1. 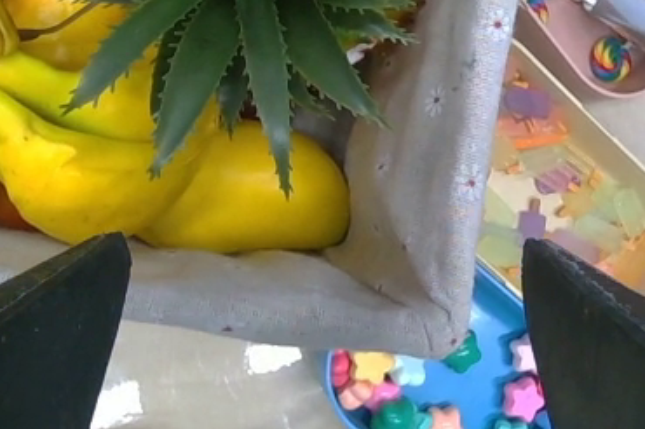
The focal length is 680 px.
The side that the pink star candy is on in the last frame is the right.
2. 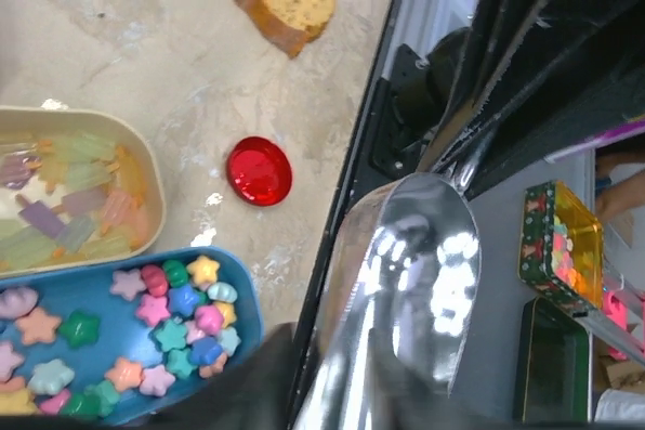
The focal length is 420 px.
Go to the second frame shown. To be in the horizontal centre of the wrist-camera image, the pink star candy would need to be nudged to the right.
